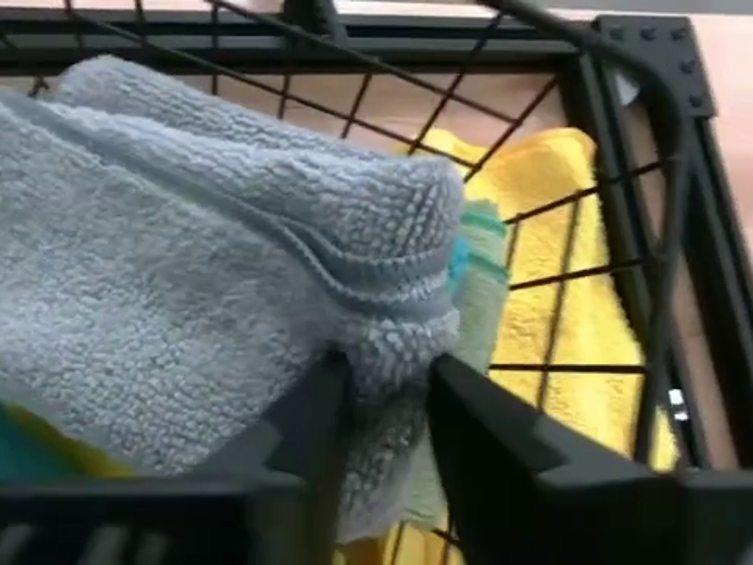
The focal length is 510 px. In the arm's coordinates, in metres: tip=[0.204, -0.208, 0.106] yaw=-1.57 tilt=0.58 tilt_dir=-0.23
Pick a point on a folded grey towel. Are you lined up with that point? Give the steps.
Folded grey towel: pixel (146, 269)
Going straight down, the gripper lands at: (391, 369)
Offset right in the image ≈ -0.054 m
Offset up in the image ≈ 0.021 m
Image right, in the arm's axes = (cos(yaw), sin(yaw)) = (cos(-1.57), sin(-1.57)) = (0.001, -1.000)
Image up, in the arm's axes = (-sin(yaw), cos(yaw)) = (1.000, 0.001)
Move = offset right × image right + offset up × image up = -0.054 × (0.001, -1.000) + 0.021 × (1.000, 0.001) = (0.021, 0.054) m
Goal = tip + move = (0.204, -0.208) + (0.021, 0.054) = (0.225, -0.154) m
Distance to move = √(0.021² + 0.054²) = 0.058 m
Lined up (within 0.02 m)? 0.058 ≥ 0.02, so no
